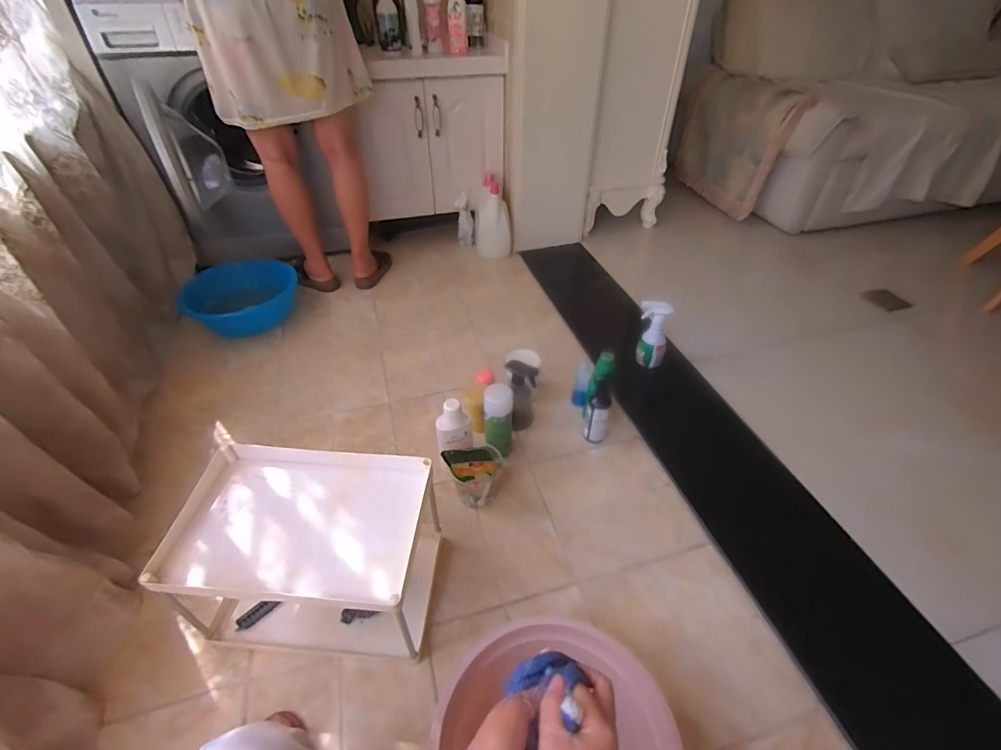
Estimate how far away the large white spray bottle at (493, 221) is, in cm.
182.7
